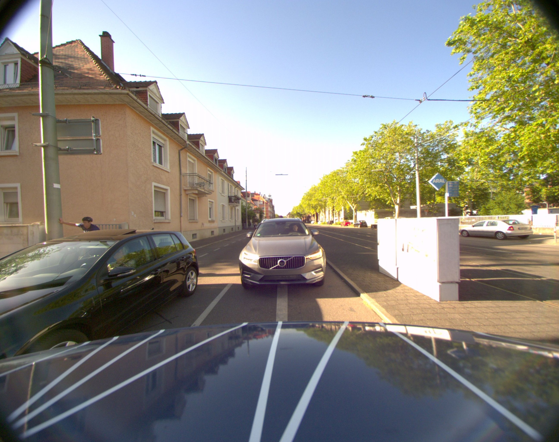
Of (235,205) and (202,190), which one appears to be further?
(235,205)

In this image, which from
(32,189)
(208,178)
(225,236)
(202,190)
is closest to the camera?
(32,189)

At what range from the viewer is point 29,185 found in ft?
30.2

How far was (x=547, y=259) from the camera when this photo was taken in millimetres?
6855

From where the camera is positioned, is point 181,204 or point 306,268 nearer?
point 306,268

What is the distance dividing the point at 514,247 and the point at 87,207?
21.3m

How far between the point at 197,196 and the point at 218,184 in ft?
20.1

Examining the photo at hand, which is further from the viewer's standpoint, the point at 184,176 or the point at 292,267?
the point at 184,176

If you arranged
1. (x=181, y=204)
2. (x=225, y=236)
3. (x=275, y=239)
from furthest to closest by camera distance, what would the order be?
(x=225, y=236)
(x=181, y=204)
(x=275, y=239)

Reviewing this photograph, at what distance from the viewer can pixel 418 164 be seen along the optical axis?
80.5 ft

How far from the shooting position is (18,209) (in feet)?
30.7

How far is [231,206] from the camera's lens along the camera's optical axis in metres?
27.2

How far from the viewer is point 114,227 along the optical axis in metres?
8.86

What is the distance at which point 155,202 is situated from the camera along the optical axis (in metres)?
11.6

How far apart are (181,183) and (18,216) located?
298 inches

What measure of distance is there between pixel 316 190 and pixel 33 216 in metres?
75.7

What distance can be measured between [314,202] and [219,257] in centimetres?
6436

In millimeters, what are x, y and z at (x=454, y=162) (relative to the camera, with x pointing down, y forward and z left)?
(-7304, 23807, -21035)

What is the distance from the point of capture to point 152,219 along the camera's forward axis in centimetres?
1095

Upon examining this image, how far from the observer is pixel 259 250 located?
4.42 m

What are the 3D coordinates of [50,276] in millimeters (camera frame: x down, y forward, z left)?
(818, 3046, 3577)

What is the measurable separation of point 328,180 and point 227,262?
44.8 m

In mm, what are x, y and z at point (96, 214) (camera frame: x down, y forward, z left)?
(-399, 9232, 8679)
